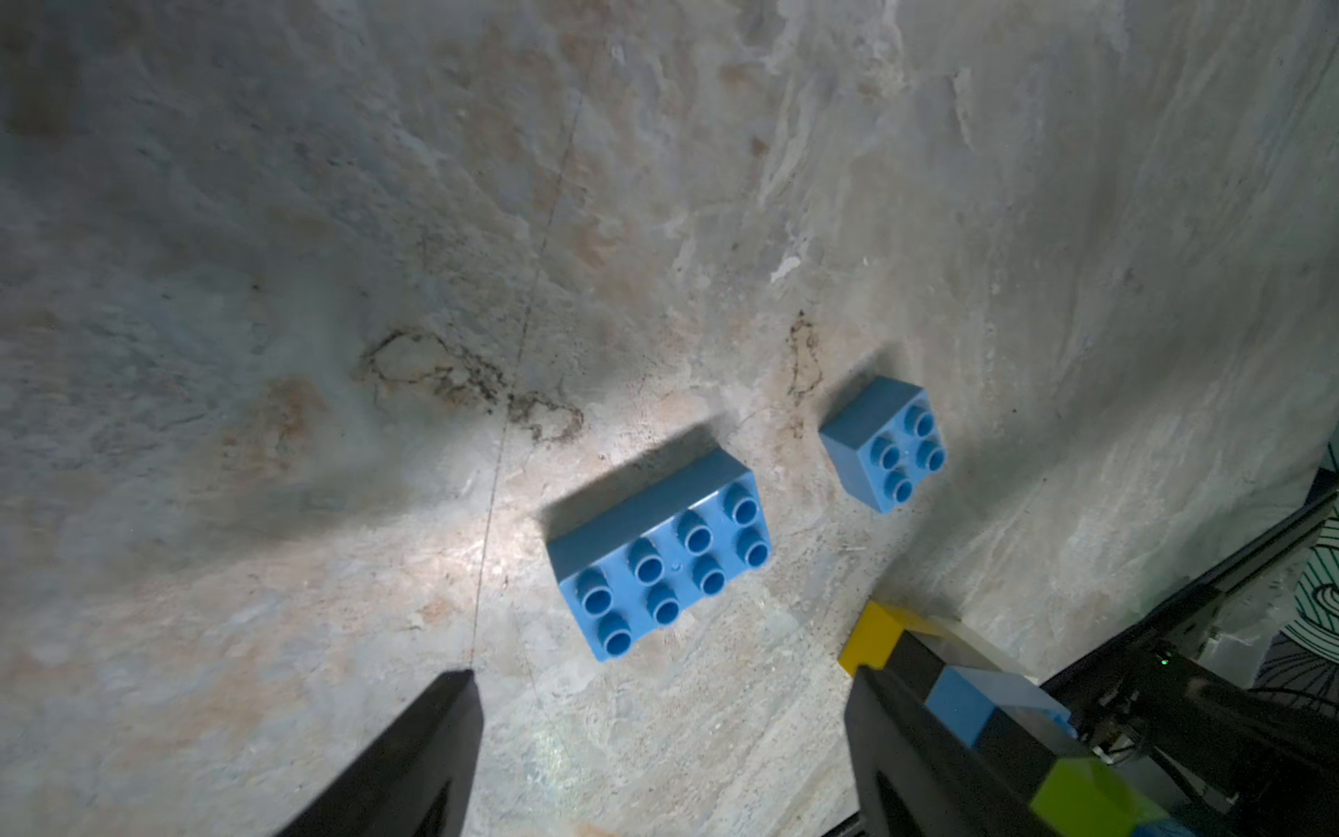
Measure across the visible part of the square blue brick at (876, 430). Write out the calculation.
Real span ≈ 3.7 cm
Edges: (851, 401), (920, 481)
Span in the image = √((920 − 851)² + (481 − 401)²) = 106 px
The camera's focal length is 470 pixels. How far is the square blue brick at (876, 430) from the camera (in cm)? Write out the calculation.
Distance from the camera = focal length × real span ÷ span in the image = 470 × 3.7 ÷ 106 = 16.4 cm
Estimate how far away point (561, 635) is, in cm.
15.4
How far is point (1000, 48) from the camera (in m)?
0.151
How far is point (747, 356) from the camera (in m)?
0.149
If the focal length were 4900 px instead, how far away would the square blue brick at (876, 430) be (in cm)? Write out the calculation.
Distance from the camera = focal length × real span ÷ span in the image = 4900 × 3.7 ÷ 106 = 171.0 cm
